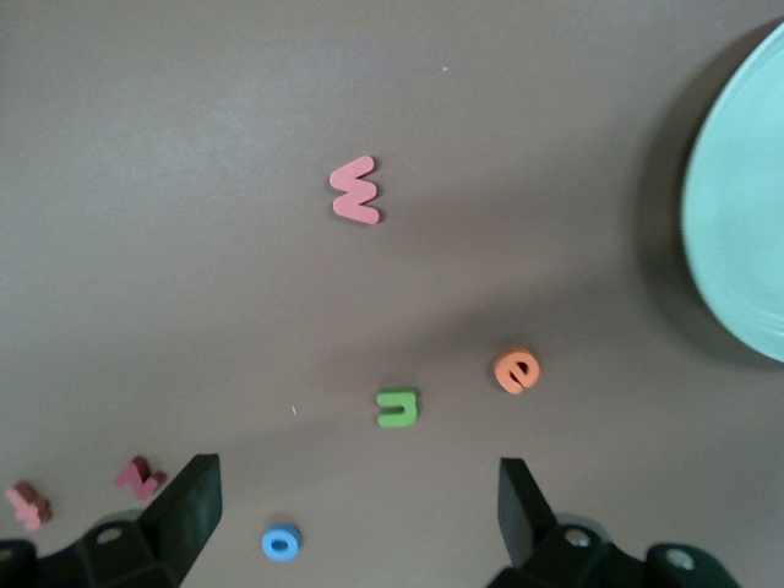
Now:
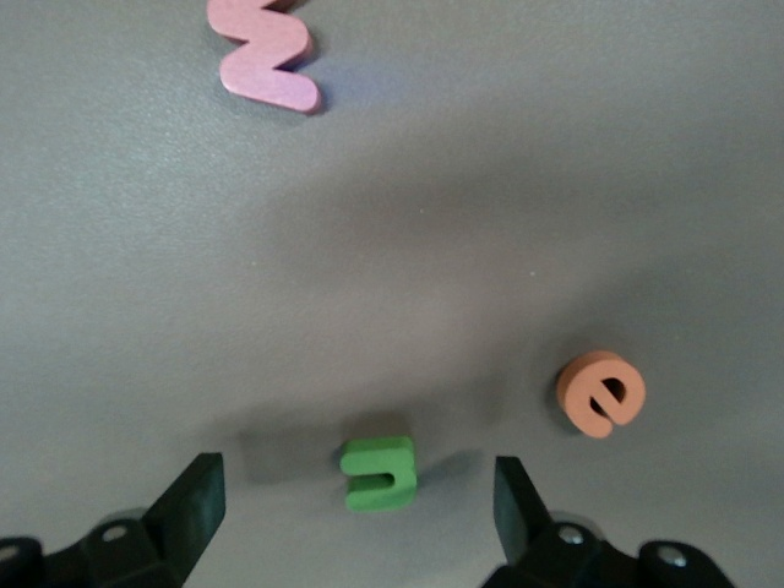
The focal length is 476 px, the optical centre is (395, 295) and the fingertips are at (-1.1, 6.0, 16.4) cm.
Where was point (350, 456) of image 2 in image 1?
[381, 396]
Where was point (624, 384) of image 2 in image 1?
[528, 365]
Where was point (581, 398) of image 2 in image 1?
[505, 372]
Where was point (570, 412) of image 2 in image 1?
[499, 379]
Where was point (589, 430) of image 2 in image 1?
[509, 389]
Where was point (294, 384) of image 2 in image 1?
[354, 355]
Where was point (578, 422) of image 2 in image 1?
[504, 384]
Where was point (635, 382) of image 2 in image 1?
[534, 364]
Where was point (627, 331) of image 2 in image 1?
[531, 337]
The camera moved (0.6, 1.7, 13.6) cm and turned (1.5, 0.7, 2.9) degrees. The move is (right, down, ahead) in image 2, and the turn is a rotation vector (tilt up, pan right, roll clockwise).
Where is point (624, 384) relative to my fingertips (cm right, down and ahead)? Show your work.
In image 1: (528, 365)
Lens distortion: small
Without the rotation = (528, 365) rotated by (-1.5, -0.7, -2.9) degrees = (526, 371)
Disparity in x = 526 - 624 = -98 px
Pixels from centre = 526 - 395 = 131 px
Depth = (focal length * move right - pixels from centre * move ahead) / disparity = (476 * 0.6 - 131 * 13.6) / (-98) = (285.6 - 1781.6) / (-98) = -1496 / (-98) = 15.3 cm
Right of the camera = (x - centre x) * depth / focal length = (624 - 395) * 15.3 / 476 = 7.4 cm
Down from the camera = (y - centre y) * depth / focal length = (384 - 295) * 15.3 / 476 = 2.9 cm
Offset = (right, down, depth) - fingertips = (7.4, 2.9, 15.3) - (-1.1, 6.0, 16.4) = (8.5, -3.1, -1.1) cm
Would closing now pinch that exact spot? no
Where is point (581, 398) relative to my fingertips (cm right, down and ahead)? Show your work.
In image 1: (505, 372)
Lens distortion: small
Without the rotation = (505, 372) rotated by (-1.5, -0.7, -2.9) degrees = (503, 379)
Disparity in x = 503 - 581 = -78 px
Pixels from centre = 503 - 395 = 108 px
Depth = (focal length * move right - pixels from centre * move ahead) / disparity = (476 * 0.6 - 108 * 13.6) / (-78) = (285.6 - 1468.8) / (-78) = -1183.2 / (-78) = 15.2 cm
Right of the camera = (x - centre x) * depth / focal length = (581 - 395) * 15.2 / 476 = 5.9 cm
Down from the camera = (y - centre y) * depth / focal length = (398 - 295) * 15.2 / 476 = 3.3 cm
Offset = (right, down, depth) - fingertips = (5.9, 3.3, 15.2) - (-1.1, 6.0, 16.4) = (7.0, -2.7, -1.2) cm
Would closing now pinch that exact spot? no
